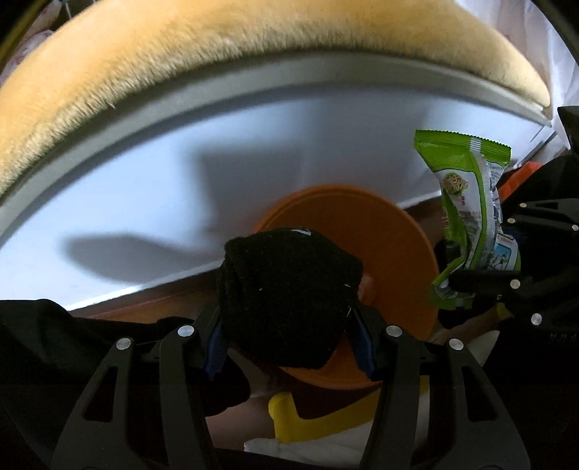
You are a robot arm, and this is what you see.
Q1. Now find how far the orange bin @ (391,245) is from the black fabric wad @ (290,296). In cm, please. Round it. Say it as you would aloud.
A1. Twenty-seven centimetres

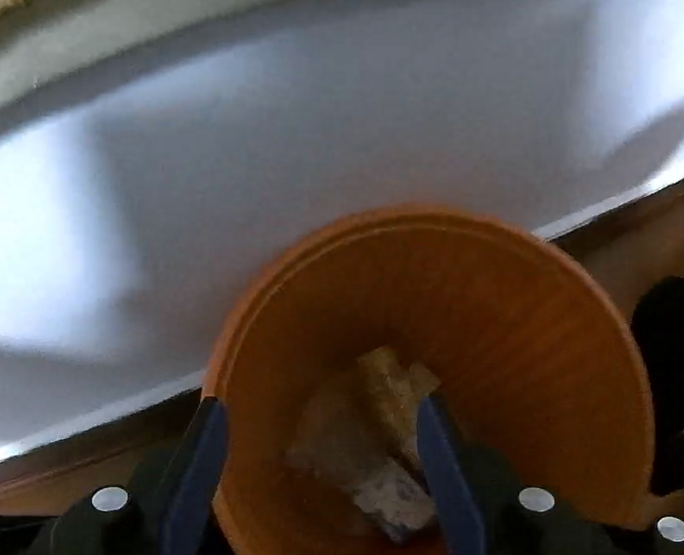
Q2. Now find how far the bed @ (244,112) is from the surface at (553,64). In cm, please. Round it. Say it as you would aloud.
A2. Sixteen centimetres

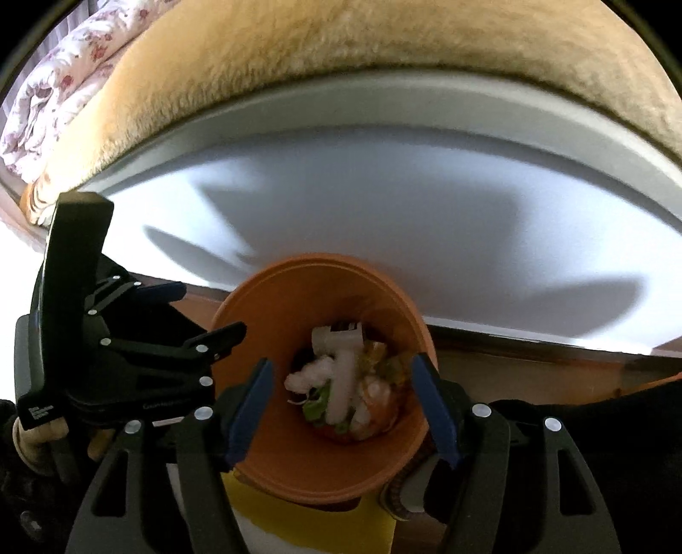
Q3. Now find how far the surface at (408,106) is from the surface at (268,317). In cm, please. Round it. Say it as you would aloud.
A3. Twenty-nine centimetres

